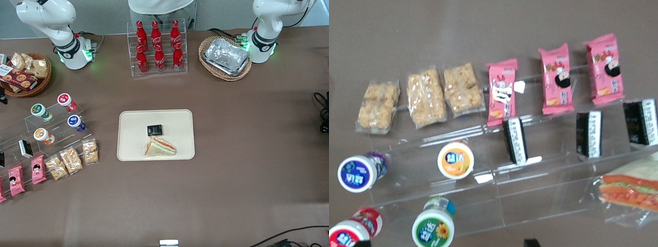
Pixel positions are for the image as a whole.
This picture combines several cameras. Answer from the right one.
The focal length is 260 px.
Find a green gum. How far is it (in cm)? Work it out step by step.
Position in the image: (432, 233)
Edge pixels: (412, 224), (454, 224)
Size in the image = 454 - 412 = 42 px
Physical size ≈ 5.4 cm
Depth = focal length × physical size / size in the image = 260 × 5.4 / 42 = 33.4 cm
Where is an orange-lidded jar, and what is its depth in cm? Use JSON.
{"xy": [456, 159], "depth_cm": 38.7}
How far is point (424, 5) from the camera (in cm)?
52.8
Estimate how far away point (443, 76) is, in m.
0.539
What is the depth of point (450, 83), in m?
0.507
